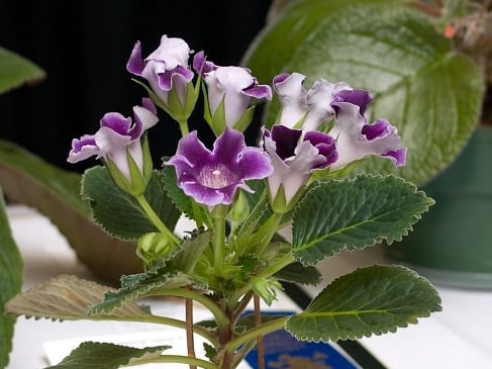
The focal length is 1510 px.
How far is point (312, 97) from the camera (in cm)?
63.7
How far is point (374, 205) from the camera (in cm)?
63.6
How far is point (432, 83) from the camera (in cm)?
98.0
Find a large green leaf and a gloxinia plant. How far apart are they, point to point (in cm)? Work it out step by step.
Large green leaf: pixel (59, 205), depth ~ 103.3 cm
Gloxinia plant: pixel (234, 218), depth ~ 64.7 cm
Difference in the image plane ~ 11.7 cm
Depth difference = 103.3 - 64.7 = 38.6 cm
Straight-line distance = sqrt(difference in the image plane**2 + depth difference**2) = sqrt(11.7**2 + 38.6**2) = 40.3 cm
